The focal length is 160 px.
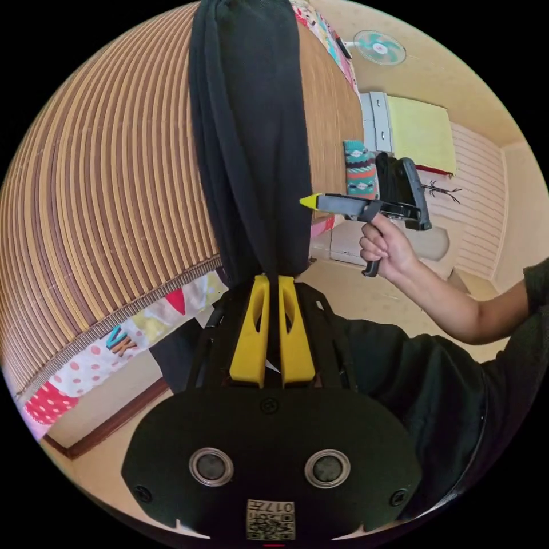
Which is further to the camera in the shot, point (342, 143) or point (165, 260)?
point (342, 143)

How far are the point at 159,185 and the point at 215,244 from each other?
90mm

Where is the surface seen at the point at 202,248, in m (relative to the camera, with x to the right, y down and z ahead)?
(-0.081, -0.034, 0.163)

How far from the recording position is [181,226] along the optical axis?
13.7 cm

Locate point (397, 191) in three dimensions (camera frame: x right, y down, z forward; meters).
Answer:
(0.712, -0.517, 0.704)

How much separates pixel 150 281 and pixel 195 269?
2.01 inches

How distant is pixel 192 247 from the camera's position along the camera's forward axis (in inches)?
6.04

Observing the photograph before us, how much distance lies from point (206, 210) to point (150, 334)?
0.485 ft

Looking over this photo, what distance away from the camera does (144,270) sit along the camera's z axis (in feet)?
0.382

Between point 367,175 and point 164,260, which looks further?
point 367,175

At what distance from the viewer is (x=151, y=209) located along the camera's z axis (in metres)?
0.106

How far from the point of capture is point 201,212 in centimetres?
14.9

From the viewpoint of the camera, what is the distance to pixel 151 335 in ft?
0.452

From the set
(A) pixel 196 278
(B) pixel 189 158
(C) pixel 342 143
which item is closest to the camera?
(B) pixel 189 158

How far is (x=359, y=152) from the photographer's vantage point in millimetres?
457

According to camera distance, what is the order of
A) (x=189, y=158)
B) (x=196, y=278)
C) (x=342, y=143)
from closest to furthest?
(x=189, y=158) < (x=196, y=278) < (x=342, y=143)

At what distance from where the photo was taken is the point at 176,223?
0.131 meters

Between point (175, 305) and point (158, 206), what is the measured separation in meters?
0.102

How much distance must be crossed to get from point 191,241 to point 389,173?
1038mm

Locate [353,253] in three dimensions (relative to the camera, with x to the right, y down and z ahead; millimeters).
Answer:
(1298, -454, 2543)

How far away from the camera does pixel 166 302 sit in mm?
143

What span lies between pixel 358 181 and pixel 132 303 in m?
0.773
